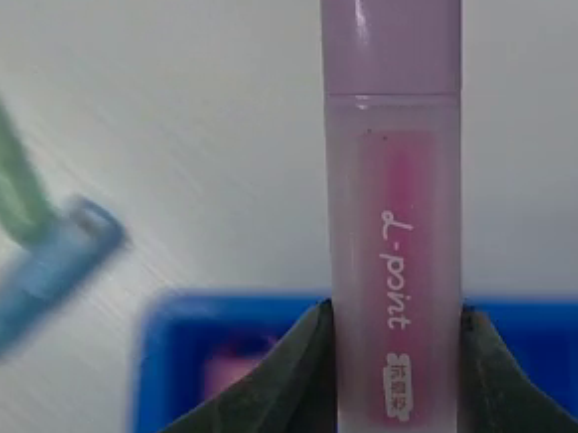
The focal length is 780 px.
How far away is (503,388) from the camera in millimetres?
97

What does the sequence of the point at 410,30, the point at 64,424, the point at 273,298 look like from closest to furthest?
the point at 410,30
the point at 273,298
the point at 64,424

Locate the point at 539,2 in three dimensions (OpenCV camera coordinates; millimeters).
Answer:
(139, -120, 422)

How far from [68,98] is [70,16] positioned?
0.141ft

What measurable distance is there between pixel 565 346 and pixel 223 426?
0.32 metres

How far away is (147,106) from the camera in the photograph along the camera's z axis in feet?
1.32

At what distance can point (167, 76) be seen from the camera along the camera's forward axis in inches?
16.03

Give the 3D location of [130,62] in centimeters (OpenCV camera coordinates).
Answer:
(-7.7, -7.7, 40.8)

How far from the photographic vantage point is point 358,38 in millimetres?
122

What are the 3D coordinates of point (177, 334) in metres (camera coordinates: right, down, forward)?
(-0.041, 0.044, 0.303)

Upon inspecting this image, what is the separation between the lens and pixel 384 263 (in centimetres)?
13.0

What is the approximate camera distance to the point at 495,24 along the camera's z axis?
41.8 cm

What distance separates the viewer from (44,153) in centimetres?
39.7

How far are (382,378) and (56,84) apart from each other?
0.31m

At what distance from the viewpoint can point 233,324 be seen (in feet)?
1.00

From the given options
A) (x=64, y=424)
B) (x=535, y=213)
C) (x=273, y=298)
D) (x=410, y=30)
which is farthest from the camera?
(x=535, y=213)

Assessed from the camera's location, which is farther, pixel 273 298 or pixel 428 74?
pixel 273 298

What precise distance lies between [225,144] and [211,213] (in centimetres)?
3.6

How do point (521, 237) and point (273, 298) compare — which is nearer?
point (273, 298)

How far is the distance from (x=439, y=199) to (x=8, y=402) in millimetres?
299

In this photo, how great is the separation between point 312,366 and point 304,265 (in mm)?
275

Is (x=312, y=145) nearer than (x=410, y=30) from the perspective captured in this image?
No

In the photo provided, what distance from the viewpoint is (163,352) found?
295mm
